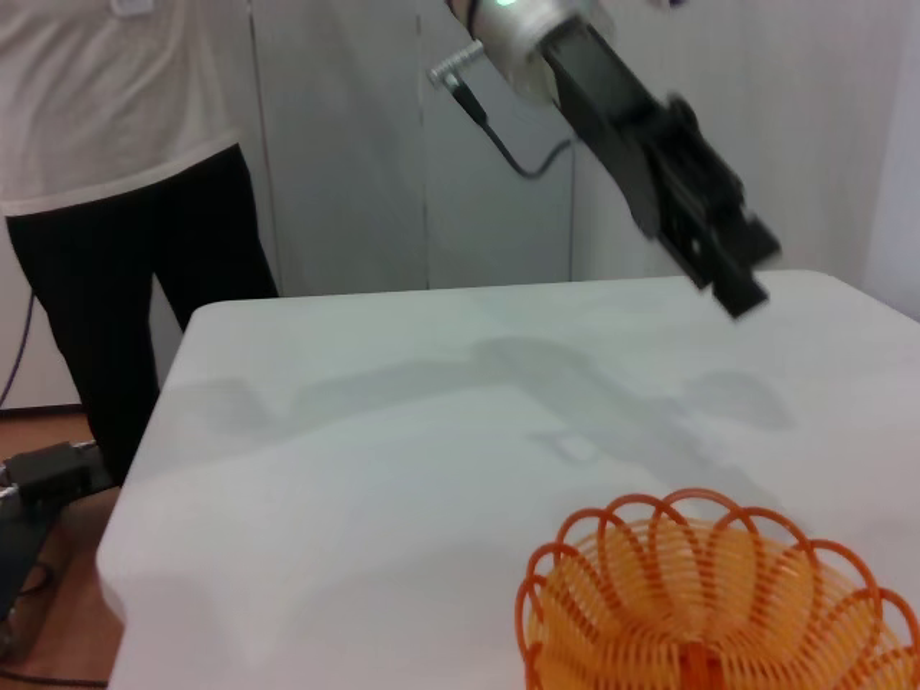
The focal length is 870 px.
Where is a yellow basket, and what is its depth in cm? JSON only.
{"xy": [672, 603], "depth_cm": 36.3}
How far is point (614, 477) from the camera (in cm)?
50.7
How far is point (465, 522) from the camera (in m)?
0.464
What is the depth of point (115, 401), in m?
1.380
